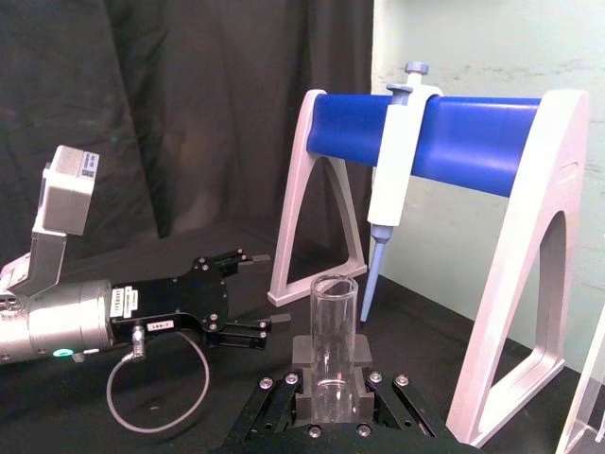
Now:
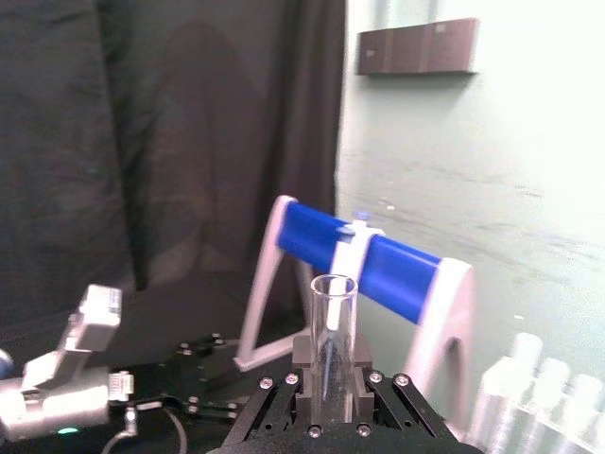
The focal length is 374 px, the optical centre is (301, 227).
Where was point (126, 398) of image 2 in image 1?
[131, 315]
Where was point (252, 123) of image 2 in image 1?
[272, 42]
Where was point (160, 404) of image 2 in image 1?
[173, 324]
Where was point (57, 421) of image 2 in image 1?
[47, 340]
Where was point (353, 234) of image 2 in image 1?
[409, 90]
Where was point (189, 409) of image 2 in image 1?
[210, 327]
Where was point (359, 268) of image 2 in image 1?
[416, 140]
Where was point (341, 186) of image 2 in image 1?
hidden
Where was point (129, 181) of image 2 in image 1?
[140, 111]
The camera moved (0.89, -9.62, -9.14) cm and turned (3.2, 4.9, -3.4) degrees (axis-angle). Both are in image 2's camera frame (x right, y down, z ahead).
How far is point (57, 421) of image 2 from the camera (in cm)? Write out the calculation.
Match in image 1: (47, 340)
Lens distortion: small
Without the rotation = (47, 340) rotated by (-3.2, -4.9, 3.4) degrees = (-16, 354)
Shift in x = -16 - 57 = -73 px
Pixels from centre = -16 - 301 = -317 px
Depth = (focal length * move right - pixels from centre * move ahead) / shift = (374 * 0.89 - (-317) * (-9.14)) / (-73) = (332.86 - 2897.38) / (-73) = -2564.52 / (-73) = 35.1 cm
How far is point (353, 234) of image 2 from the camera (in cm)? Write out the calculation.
Match in image 1: (409, 90)
Lens distortion: small
Without the rotation = (409, 90) rotated by (-3.2, -4.9, 3.4) degrees = (380, 121)
Shift in y = 121 - 234 = -113 px
Pixels from centre = 121 - 227 = -106 px
Depth = (focal length * move down - pixels from centre * move ahead) / shift = (374 * (-9.62) - (-106) * (-9.14)) / (-113) = (-3597.88 - 968.84) / (-113) = -4566.72 / (-113) = 40.4 cm
